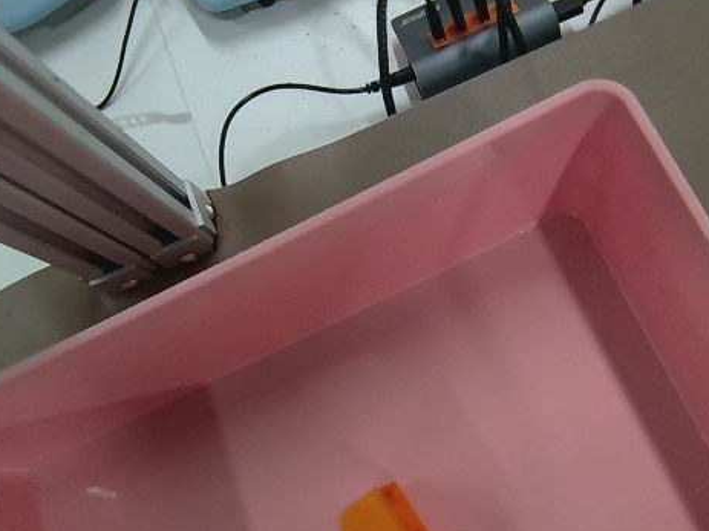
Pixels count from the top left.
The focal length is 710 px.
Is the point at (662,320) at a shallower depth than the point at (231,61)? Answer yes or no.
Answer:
Yes.
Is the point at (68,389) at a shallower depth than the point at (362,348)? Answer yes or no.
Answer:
Yes.
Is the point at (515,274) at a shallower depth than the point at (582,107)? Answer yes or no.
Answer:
No.
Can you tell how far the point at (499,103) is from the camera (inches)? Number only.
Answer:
14.1
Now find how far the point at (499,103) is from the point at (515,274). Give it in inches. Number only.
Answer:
3.5
